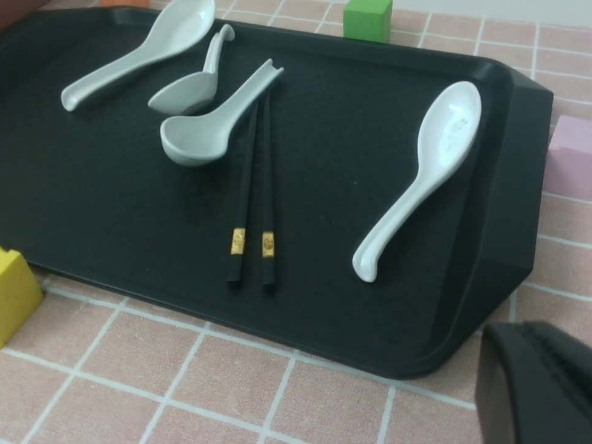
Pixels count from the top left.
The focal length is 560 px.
depth diff the chopsticks at <268, 185> - point <71, 424>: 11.0 cm
depth diff point <493, 109> - point <450, 169>: 6.0 cm
depth diff point <386, 162> - point <473, 214>: 5.8 cm
lens-to-point <37, 147> distance: 39.6 cm
